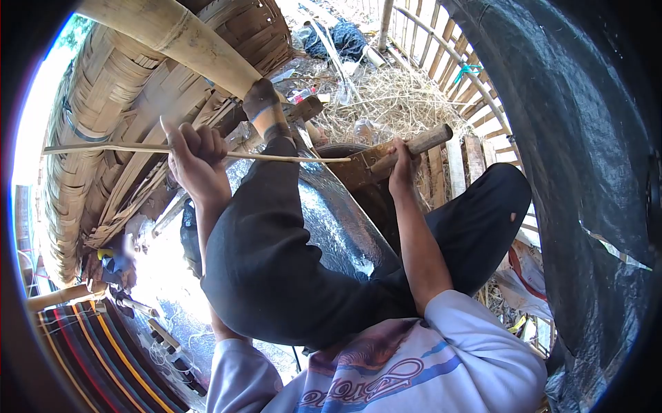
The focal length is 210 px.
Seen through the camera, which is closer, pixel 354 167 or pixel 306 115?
pixel 306 115

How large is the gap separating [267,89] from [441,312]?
574mm

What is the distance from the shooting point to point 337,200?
0.556 m

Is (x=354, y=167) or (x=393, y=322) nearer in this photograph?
(x=393, y=322)

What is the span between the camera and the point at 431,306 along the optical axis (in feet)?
1.002

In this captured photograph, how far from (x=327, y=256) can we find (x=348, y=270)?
0.069m

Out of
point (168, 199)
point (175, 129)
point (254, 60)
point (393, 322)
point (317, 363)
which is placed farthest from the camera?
point (168, 199)

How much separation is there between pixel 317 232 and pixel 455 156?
2.131 feet

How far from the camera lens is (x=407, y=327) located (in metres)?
0.331

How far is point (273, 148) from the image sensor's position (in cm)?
41.3

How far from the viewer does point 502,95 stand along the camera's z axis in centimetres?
45.6

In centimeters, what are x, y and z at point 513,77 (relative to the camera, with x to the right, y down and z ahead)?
(44.6, -32.3, 32.6)

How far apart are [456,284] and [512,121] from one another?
1.827 feet

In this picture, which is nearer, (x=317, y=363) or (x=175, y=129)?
(x=175, y=129)

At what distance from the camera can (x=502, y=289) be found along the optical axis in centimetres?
92.2

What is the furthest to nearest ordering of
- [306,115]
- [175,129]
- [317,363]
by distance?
[306,115]
[317,363]
[175,129]

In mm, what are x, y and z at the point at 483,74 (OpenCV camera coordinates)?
(654, -580, 655)

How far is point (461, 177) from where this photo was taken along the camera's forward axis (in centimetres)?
76.4

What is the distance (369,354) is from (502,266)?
854 mm

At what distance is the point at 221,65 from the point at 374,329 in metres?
0.553

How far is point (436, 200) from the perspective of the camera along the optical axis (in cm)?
80.5

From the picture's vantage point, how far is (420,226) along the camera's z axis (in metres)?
0.388

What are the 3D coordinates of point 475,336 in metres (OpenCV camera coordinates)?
(0.181, 0.177, 0.194)
